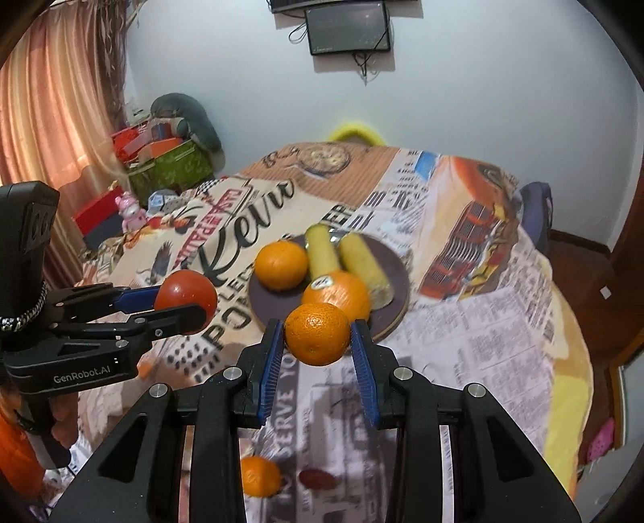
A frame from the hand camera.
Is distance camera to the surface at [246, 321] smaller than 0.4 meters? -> Yes
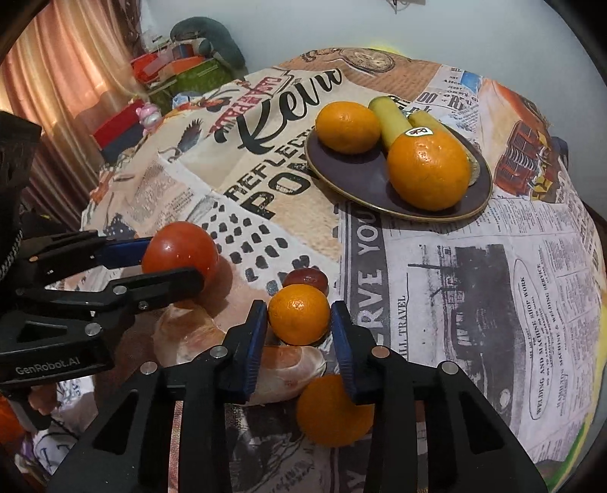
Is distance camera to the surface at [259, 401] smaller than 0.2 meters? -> Yes
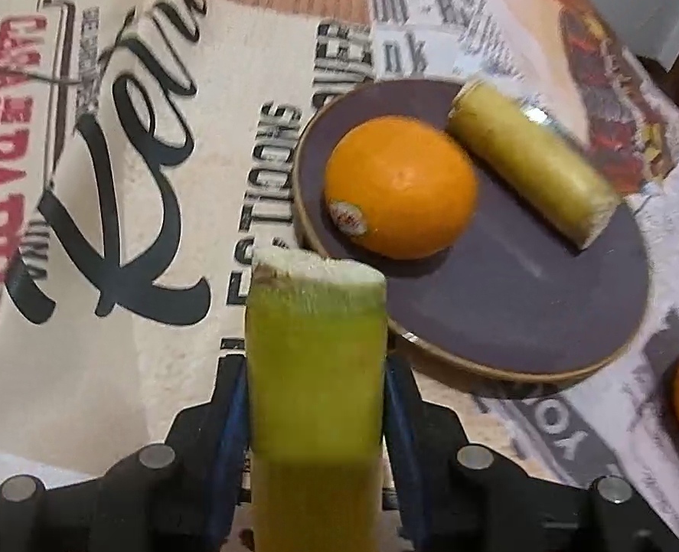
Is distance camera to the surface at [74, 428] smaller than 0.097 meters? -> No
